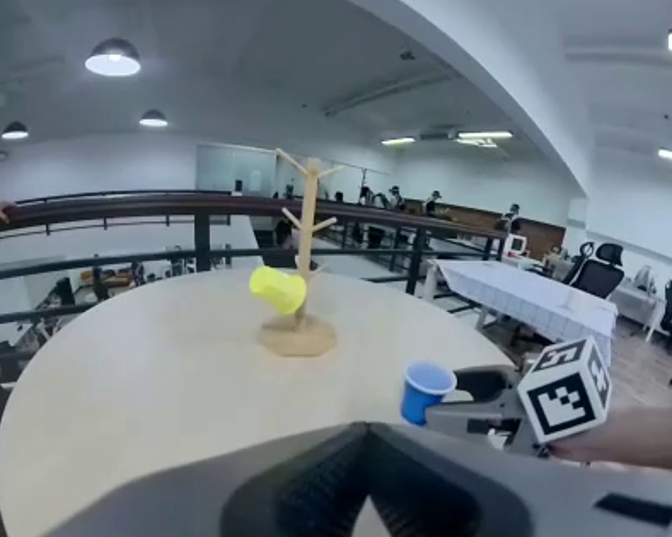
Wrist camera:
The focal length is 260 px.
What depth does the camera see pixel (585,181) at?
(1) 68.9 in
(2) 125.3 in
2
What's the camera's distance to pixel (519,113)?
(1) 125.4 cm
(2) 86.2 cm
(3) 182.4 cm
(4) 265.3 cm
3
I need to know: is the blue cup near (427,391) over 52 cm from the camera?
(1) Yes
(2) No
2
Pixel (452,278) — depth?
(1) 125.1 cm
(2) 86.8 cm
1
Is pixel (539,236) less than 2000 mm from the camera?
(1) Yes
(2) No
2
